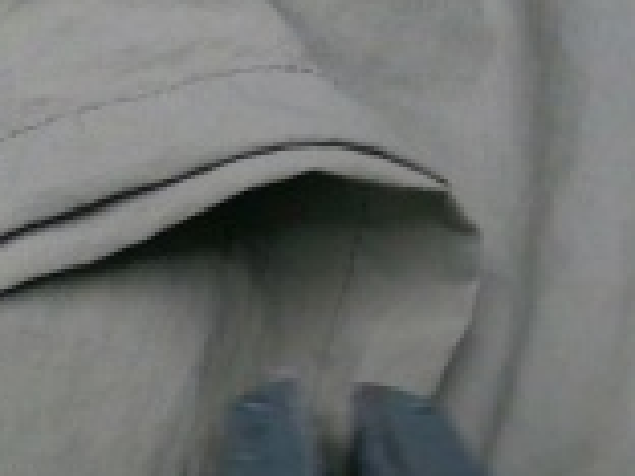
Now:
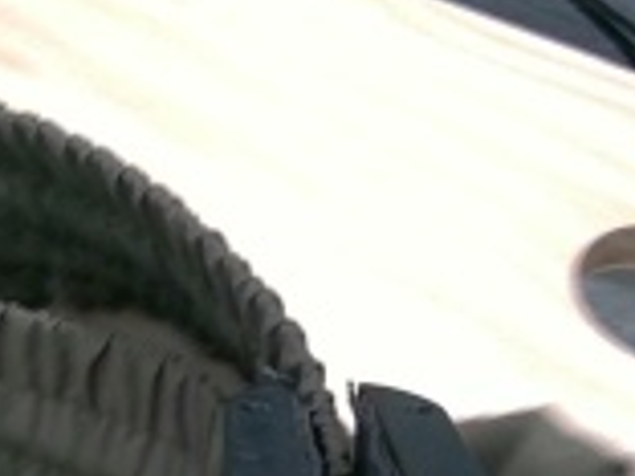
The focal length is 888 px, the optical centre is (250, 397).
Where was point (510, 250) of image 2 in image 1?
out of view
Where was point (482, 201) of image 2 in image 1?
out of view
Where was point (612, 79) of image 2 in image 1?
out of view
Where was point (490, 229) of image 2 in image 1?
out of view
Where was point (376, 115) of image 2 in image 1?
out of view
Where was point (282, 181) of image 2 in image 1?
out of view
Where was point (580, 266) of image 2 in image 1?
out of view
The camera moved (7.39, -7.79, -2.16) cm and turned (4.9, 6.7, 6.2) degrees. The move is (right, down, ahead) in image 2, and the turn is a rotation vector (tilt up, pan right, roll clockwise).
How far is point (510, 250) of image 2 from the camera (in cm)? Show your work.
In image 1: out of view, so can't triangulate
Estimated depth ≈ 24.0 cm
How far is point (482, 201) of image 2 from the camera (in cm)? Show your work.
In image 1: out of view, so can't triangulate
Estimated depth ≈ 25.0 cm
